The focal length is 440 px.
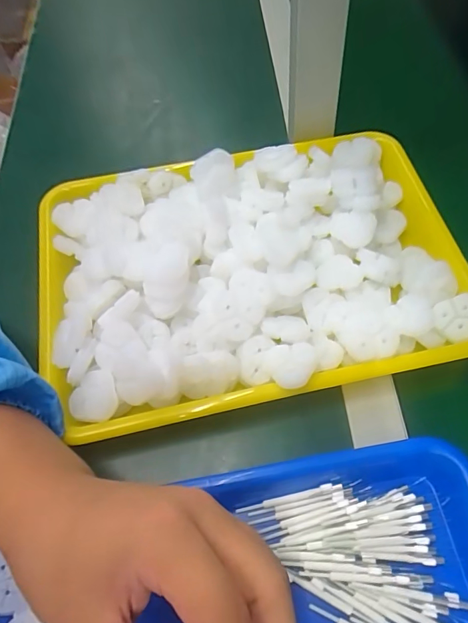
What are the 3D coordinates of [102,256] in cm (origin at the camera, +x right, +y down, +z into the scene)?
(-10.3, -4.1, 36.9)

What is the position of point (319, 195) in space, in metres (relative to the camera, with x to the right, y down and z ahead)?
(0.074, -0.096, 0.377)

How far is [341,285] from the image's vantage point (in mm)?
339

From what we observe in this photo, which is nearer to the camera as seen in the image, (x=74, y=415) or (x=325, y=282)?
(x=74, y=415)

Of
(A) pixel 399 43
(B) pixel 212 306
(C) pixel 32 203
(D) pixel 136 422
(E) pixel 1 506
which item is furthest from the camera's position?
(A) pixel 399 43

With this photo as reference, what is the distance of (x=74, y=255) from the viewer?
0.38m

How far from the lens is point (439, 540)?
247 mm

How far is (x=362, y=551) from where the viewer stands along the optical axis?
24.1 centimetres

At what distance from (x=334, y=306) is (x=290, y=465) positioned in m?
0.13

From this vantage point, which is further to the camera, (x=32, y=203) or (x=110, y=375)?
(x=32, y=203)

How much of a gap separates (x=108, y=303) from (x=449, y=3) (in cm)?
89.9

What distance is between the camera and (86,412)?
299mm

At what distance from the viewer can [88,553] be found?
0.576 ft

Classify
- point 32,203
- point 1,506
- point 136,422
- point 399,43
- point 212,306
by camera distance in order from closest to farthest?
point 1,506 → point 136,422 → point 212,306 → point 32,203 → point 399,43

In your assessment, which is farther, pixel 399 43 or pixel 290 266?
pixel 399 43

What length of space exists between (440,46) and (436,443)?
0.96 metres

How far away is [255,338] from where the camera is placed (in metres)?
0.32

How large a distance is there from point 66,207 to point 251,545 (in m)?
0.33

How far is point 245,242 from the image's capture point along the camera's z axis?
0.34 m

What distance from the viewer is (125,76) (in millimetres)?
550

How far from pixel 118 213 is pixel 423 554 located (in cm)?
34.6

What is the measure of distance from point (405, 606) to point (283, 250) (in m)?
0.25

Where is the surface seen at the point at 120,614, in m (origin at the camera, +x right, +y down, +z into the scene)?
(-0.047, 0.124, 0.168)
